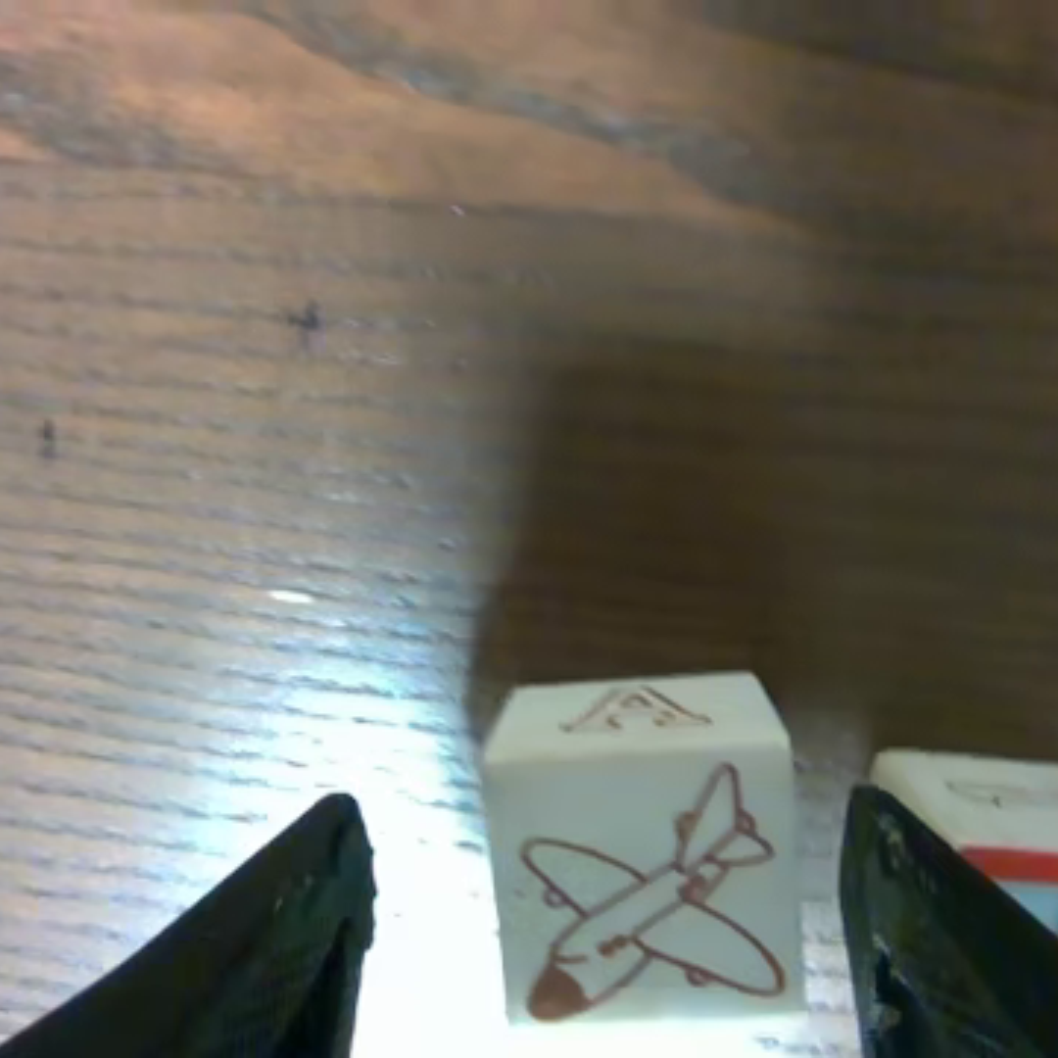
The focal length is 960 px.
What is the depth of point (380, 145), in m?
0.12
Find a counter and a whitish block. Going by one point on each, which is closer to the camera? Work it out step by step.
Counter: at (72, 621), depth ≈ 12.5 cm
Whitish block: at (633, 886), depth ≈ 9.2 cm
Compare the depths: 9.2 < 12.5
Closer to the camera: whitish block
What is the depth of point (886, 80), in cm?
11.6
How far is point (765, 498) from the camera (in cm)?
11.9
